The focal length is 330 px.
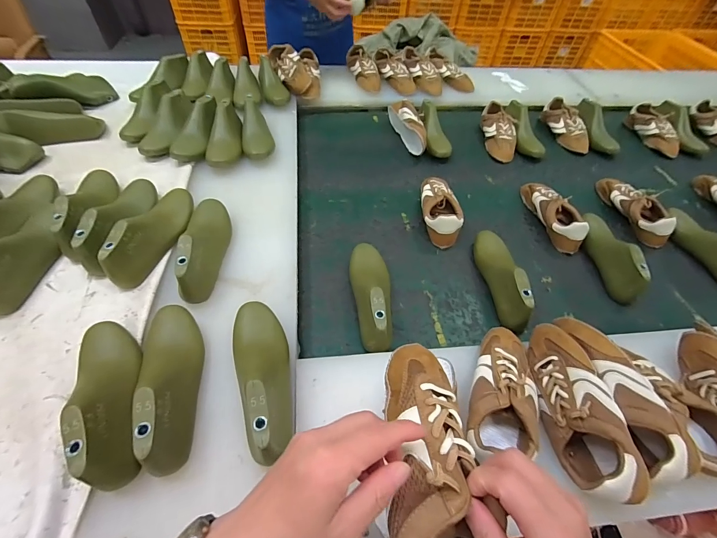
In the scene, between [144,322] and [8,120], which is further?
[8,120]

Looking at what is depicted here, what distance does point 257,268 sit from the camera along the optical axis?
0.629 meters

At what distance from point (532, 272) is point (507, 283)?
148 mm

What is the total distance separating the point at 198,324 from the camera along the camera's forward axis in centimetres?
52.7

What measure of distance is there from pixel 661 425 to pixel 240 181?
0.824m

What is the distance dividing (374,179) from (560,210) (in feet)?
1.446

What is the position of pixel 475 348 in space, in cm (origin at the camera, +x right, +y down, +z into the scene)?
(19.2, 13.0, 54.9)

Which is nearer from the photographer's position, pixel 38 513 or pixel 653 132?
pixel 38 513

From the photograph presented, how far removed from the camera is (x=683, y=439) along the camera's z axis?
400 millimetres

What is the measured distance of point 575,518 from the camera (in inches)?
8.01

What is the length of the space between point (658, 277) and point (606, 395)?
46.2 cm

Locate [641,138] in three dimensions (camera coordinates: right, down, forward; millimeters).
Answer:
(897, -413, 1063)

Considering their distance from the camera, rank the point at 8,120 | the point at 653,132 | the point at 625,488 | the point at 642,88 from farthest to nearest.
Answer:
the point at 642,88, the point at 653,132, the point at 8,120, the point at 625,488

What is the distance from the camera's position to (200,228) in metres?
0.626

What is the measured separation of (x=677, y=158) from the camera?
1011mm

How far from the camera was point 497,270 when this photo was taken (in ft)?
2.029

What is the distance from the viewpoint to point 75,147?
82.4cm

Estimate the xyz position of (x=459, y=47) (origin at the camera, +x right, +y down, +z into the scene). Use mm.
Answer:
(438, -959, 1447)

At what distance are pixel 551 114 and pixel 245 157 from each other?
941 millimetres

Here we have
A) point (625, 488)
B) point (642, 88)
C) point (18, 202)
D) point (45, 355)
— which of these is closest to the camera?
point (625, 488)

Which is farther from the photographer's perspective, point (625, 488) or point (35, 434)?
point (35, 434)

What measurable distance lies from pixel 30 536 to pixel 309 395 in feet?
1.064

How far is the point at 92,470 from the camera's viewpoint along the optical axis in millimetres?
363
